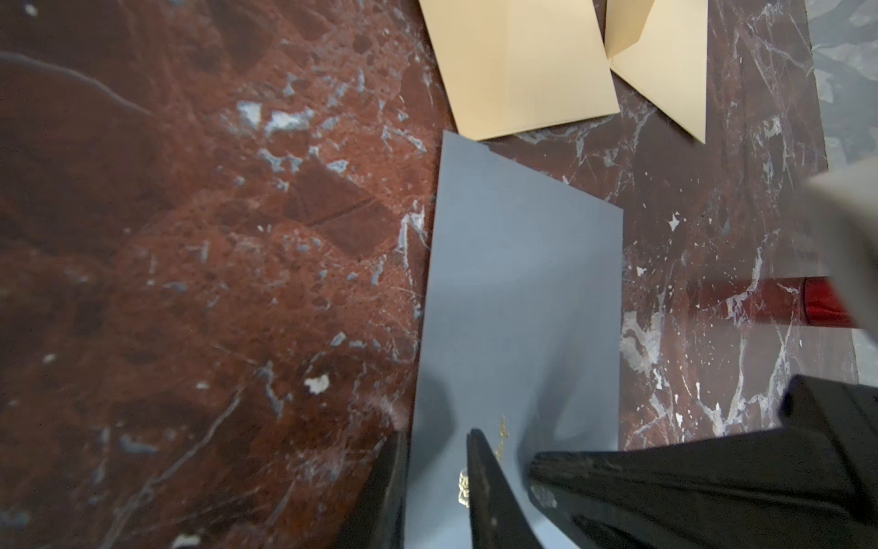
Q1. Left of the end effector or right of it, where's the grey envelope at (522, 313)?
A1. right

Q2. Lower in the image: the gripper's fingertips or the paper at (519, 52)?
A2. the gripper's fingertips

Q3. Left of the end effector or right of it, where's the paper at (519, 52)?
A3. right

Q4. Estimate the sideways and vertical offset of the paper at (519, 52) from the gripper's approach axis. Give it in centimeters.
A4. right: 3.6; up: 10.8

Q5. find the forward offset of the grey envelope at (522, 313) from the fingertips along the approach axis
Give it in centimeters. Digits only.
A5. 4.4

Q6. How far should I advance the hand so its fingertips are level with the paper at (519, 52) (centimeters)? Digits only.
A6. 9.8

